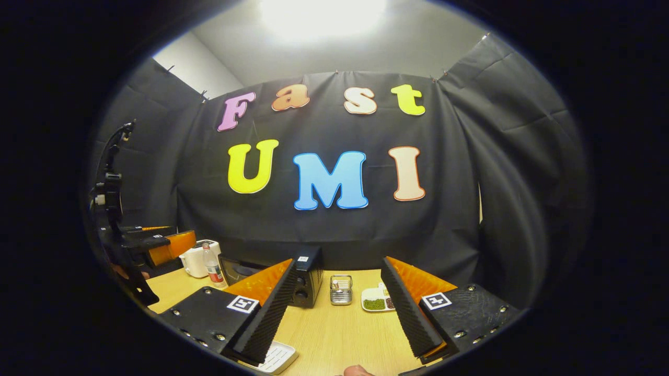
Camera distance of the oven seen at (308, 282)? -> I'd say 41.4 centimetres.
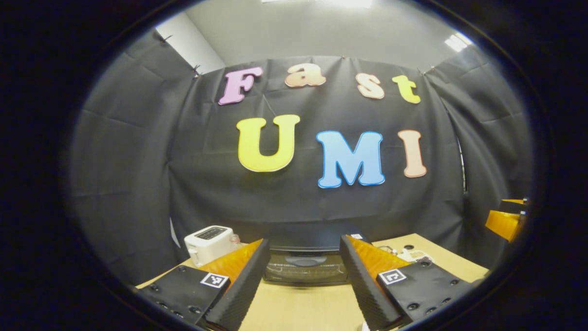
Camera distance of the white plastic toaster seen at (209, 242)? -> I'd say 44.3 centimetres.
